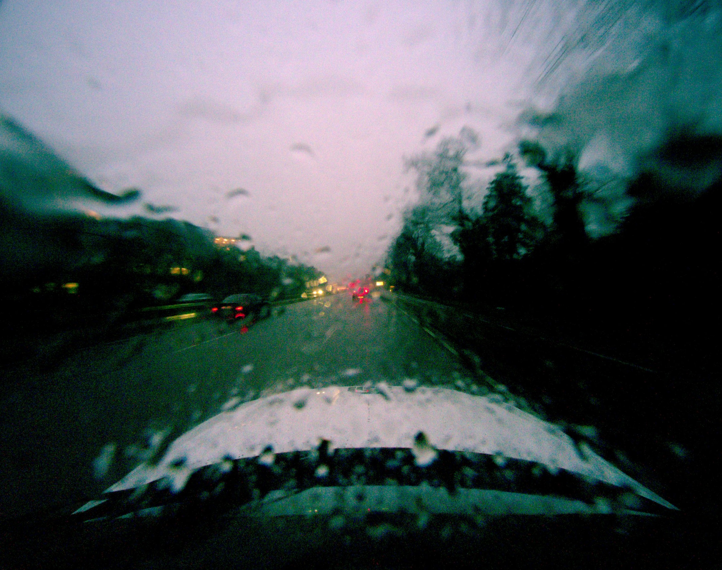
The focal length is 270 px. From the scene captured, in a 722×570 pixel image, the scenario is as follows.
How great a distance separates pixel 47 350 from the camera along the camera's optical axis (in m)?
7.68

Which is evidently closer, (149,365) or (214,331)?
(149,365)

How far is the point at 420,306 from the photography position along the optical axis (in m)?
17.9

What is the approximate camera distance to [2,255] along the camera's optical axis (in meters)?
24.3

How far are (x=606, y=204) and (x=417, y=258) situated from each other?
160ft

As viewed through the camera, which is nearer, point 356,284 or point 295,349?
point 295,349

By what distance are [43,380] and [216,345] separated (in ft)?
10.1

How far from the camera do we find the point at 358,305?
2622 centimetres

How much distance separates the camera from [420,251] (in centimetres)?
6391

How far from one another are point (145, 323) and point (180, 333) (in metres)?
3.32

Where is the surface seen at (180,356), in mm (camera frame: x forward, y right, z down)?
(6592, -4521, 1758)

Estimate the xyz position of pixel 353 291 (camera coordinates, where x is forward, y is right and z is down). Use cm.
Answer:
(2629, -127, 76)

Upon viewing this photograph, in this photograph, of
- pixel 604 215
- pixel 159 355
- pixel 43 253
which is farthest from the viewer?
pixel 43 253

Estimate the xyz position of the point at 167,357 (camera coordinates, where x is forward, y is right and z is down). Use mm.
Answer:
(6387, -4696, 1737)

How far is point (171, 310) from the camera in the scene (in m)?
13.1

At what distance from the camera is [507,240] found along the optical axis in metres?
35.8

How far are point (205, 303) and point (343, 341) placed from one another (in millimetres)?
7726

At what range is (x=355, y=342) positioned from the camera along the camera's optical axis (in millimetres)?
7237

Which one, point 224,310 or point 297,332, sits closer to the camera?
point 297,332

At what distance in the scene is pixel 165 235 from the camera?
126 ft

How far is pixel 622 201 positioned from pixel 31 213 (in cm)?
4430

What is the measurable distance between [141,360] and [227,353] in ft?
6.11

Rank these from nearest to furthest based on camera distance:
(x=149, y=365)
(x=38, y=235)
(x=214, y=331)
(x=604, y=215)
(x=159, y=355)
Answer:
(x=149, y=365)
(x=159, y=355)
(x=214, y=331)
(x=604, y=215)
(x=38, y=235)
